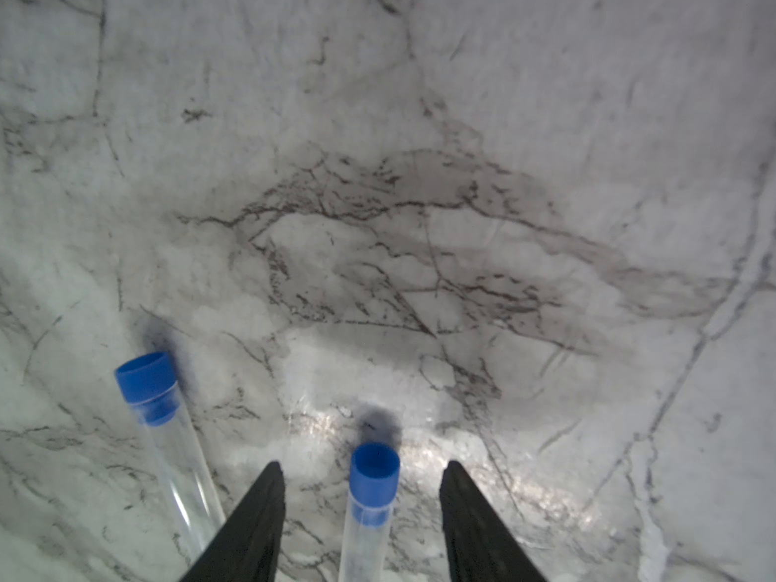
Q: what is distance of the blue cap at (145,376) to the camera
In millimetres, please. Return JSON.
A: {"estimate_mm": 105}
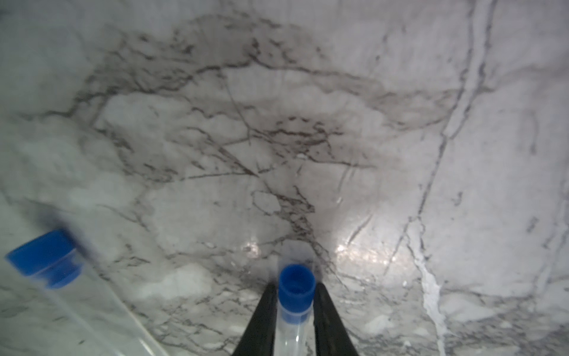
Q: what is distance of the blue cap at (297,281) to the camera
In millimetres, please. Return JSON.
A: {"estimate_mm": 88}
